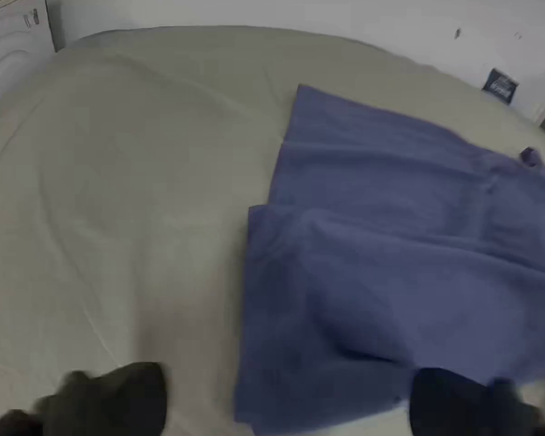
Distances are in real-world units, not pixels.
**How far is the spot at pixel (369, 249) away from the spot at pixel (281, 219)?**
Roughly 2.7 in.

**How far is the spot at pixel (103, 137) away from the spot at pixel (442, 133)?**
Roughly 17.2 in.

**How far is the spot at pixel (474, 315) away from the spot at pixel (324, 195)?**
Roughly 6.3 in.

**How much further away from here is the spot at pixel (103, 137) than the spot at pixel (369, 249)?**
Roughly 2.9 in.

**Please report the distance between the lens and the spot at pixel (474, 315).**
Roughly 6.0 in.

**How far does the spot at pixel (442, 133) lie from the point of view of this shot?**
Roughly 12.1 in.

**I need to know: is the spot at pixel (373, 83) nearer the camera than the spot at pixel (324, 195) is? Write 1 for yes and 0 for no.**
0

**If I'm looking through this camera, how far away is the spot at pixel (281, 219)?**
Roughly 7.4 in.

